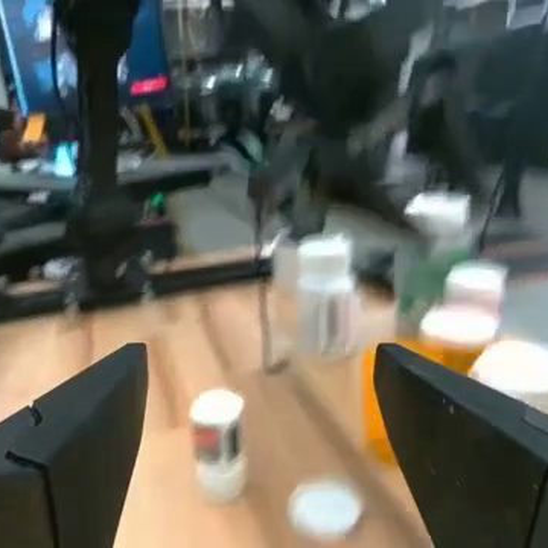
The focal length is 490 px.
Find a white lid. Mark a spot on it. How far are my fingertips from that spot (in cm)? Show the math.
Where the fingertips would meet: pixel (268, 360), depth ~ 10.9 cm
White lid: pixel (323, 504), depth ~ 32.1 cm
Forward = object depth - fingertip depth = 32.1 - 10.9 = 21.2 cm
Right of the fingertips ~ 5.7 cm
Down from the fingertips ~ 13.1 cm
Distance = sqrt(forward**2 + right**2 + down**2) = sqrt(21.2**2 + 5.7**2 + 13.1**2) = 25.6 cm
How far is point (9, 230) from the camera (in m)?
0.98
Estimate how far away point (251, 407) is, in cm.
44.0
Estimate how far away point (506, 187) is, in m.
3.75
